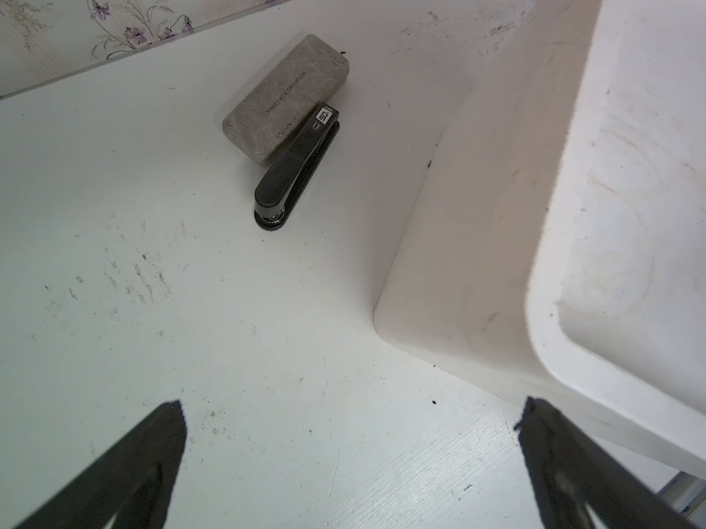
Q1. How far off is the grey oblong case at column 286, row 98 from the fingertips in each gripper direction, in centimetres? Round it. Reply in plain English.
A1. 8 centimeters to the left, 3 centimeters up and 36 centimeters forward in the hand's frame.

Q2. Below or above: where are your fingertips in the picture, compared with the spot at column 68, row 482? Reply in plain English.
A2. The fingertips appear above the spot at column 68, row 482 in the picture.

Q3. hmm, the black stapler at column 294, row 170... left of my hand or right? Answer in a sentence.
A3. For the black stapler at column 294, row 170, it's left.

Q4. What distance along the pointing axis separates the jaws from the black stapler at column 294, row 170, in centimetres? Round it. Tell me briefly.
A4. 28 centimeters along the approach axis.

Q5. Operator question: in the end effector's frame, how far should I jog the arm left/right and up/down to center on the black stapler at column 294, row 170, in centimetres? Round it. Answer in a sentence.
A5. In the end effector's frame, pointing the fingers straight at the black stapler at column 294, row 170 calls for a shift of 6 centimeters to the left and 3 centimeters down.

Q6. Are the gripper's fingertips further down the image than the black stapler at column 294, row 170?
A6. Yes.

